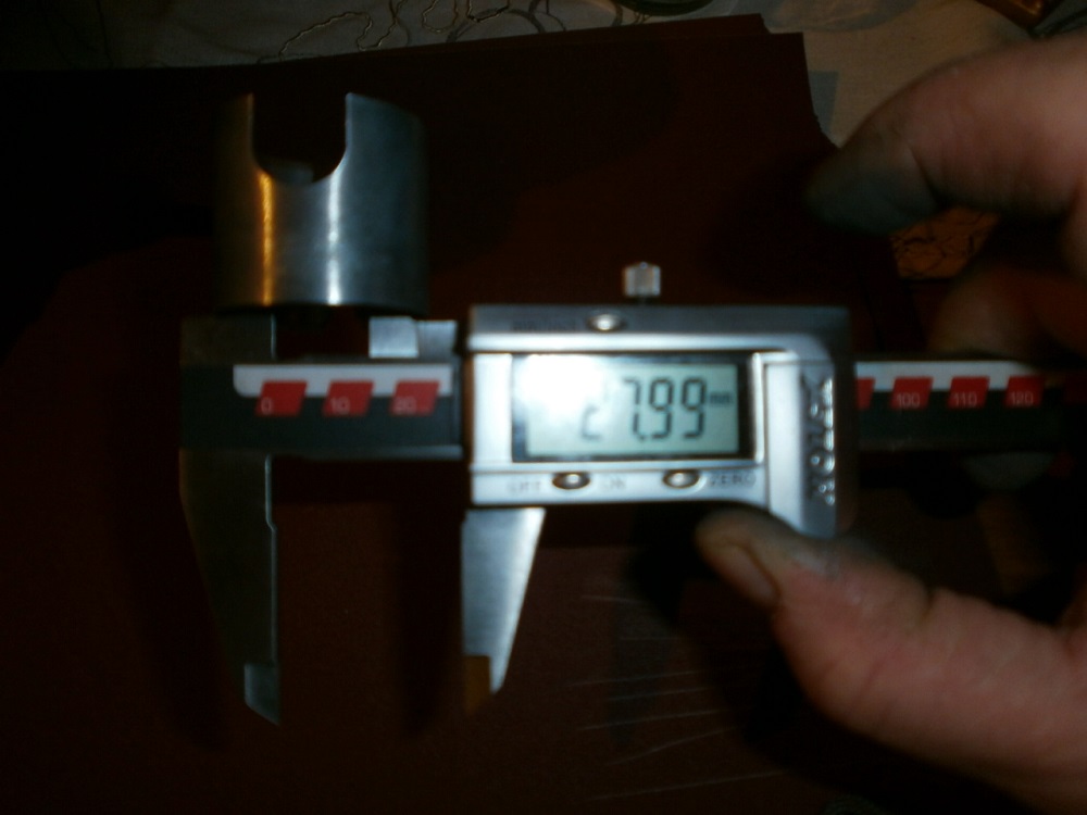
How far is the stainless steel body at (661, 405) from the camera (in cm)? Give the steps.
Opposite edges: (467, 417), (852, 422)
Real size ≈ 6.1 cm
Apparent size = √((852 - 467)² + (422 - 417)²) = 385 px
Focal length ≈ 850 px
Depth = focal length × real size / apparent size = 850 × 6.1 / 385 = 13.5 cm
